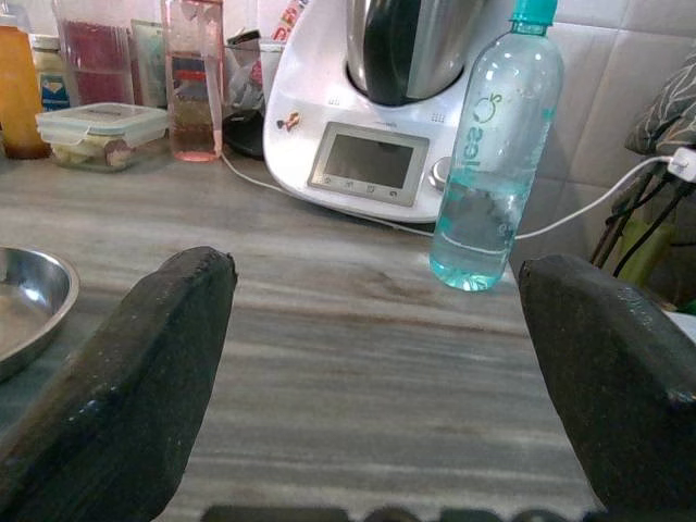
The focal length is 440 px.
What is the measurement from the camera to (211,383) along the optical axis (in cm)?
8.5

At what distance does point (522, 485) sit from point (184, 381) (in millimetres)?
210

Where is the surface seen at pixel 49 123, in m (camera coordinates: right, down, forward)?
(-0.357, -0.157, 0.528)

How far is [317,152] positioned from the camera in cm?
50.7

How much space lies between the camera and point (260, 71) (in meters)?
0.686

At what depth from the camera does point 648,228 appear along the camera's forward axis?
599mm

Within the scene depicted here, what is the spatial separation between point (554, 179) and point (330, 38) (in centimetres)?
45.3

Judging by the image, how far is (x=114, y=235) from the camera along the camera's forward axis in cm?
40.6

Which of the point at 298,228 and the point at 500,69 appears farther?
the point at 298,228

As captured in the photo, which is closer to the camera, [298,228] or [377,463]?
[377,463]

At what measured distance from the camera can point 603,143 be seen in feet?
2.376

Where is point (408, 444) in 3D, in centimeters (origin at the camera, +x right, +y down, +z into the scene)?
(3.3, 10.1, 23.2)

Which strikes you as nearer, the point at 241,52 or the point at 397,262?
the point at 397,262

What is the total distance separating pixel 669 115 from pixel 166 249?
60.2 centimetres

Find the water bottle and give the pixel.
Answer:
(496,153)

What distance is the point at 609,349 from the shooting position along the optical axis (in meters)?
0.069

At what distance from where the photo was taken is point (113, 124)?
543 millimetres

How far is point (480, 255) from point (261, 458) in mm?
242
